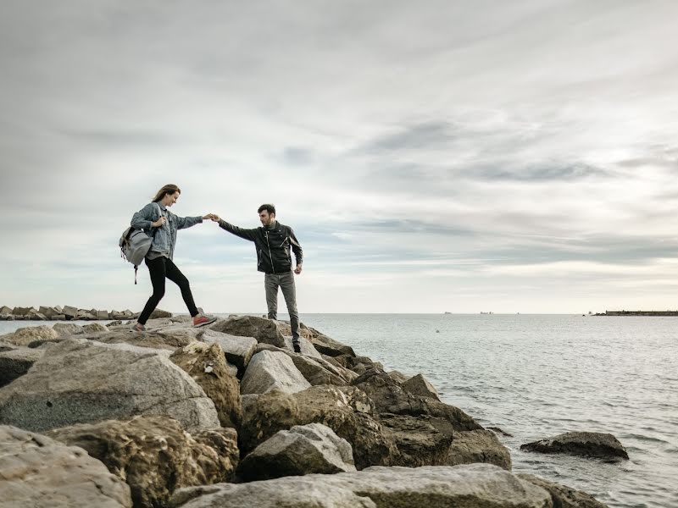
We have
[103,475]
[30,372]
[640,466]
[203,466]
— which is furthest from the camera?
[640,466]

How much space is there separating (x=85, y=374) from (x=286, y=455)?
2.24 m

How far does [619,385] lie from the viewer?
2582 cm

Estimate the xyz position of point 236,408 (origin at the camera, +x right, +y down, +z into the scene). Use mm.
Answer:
(-1174, 1779, 6536)

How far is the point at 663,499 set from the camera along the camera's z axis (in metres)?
9.93

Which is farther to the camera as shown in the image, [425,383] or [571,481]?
[425,383]

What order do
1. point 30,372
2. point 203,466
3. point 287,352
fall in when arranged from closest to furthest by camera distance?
point 203,466, point 30,372, point 287,352

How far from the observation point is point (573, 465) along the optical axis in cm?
1173

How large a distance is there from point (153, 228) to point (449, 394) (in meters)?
15.5

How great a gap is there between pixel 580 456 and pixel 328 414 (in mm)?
8194

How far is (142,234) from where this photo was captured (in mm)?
9247

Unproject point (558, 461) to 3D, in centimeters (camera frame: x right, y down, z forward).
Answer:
(463, 438, 1196)

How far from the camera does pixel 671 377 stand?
29833 mm

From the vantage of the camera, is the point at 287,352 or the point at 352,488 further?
the point at 287,352

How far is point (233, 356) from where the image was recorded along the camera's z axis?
8.83 meters

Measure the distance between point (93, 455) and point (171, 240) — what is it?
19.2 ft

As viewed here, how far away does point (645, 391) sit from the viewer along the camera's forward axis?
24027 millimetres

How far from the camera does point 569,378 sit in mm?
28263

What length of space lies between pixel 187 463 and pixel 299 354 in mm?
5996

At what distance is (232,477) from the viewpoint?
523cm

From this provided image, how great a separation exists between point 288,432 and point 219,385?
4.19 ft

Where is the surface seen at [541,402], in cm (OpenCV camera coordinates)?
(730, 535, 2044)

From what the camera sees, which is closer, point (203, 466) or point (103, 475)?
point (103, 475)
